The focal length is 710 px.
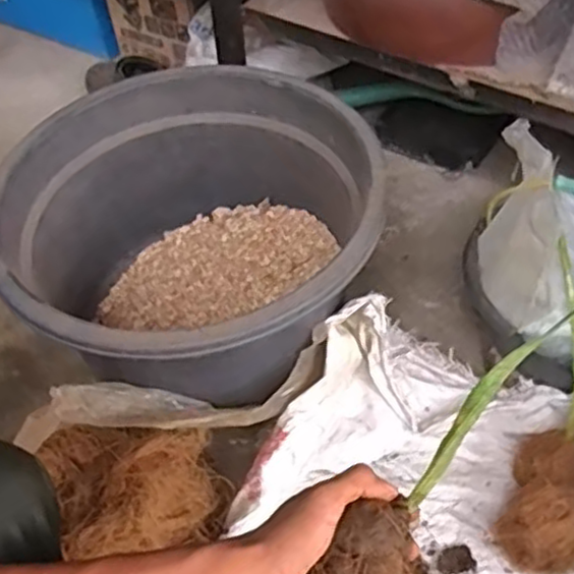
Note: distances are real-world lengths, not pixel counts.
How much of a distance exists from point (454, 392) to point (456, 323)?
0.156m

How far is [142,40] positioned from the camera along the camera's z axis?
4.747 feet

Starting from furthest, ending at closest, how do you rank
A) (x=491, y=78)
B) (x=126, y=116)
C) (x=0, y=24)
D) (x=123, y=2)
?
(x=0, y=24) → (x=123, y=2) → (x=126, y=116) → (x=491, y=78)

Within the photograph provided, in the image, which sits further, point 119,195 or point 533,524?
point 119,195

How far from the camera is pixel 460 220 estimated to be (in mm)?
1177

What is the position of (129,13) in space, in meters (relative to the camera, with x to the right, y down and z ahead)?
(-0.312, -0.542, 1.403)

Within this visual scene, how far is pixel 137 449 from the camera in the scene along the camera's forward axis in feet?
2.677

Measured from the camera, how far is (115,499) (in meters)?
0.756

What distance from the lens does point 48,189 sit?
973mm

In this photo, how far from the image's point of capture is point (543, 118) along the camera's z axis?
85.4 cm

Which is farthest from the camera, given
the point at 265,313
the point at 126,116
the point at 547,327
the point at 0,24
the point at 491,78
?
the point at 0,24

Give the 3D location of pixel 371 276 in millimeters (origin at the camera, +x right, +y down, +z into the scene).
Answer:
(132, -16, 1117)

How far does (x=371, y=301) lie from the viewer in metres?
0.906

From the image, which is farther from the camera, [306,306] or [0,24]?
[0,24]

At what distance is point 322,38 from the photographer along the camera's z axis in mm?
948

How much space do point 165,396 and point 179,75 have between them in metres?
0.477

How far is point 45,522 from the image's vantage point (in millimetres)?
463

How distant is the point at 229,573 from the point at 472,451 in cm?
57.2

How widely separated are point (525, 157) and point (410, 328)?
337mm

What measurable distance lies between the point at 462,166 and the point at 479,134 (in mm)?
60

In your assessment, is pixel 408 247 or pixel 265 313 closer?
pixel 265 313

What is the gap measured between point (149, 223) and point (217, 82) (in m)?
0.259

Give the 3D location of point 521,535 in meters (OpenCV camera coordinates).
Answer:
(0.257, 0.273, 0.787)
